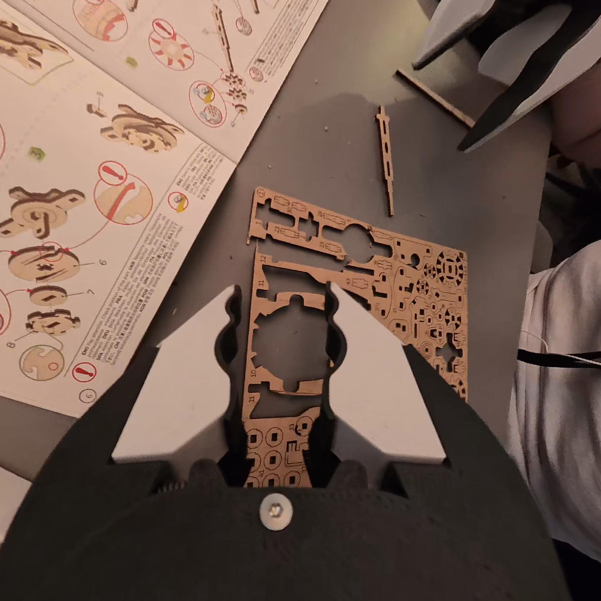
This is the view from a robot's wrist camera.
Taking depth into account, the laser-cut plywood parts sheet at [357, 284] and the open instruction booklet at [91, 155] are 0.15 meters apart.
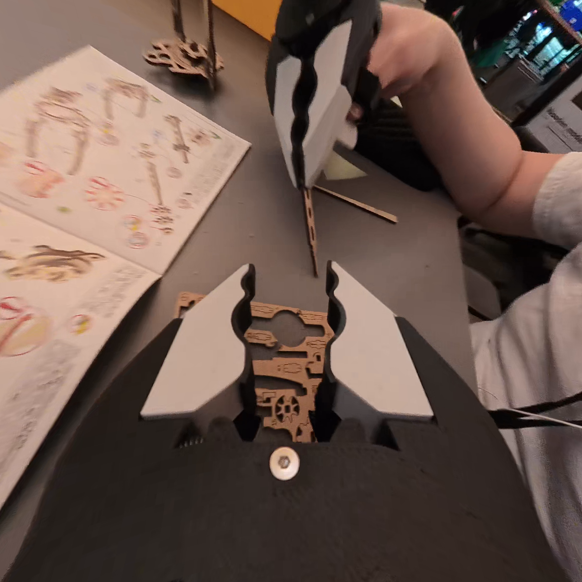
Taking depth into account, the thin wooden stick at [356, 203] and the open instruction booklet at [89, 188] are 0.22 meters apart.
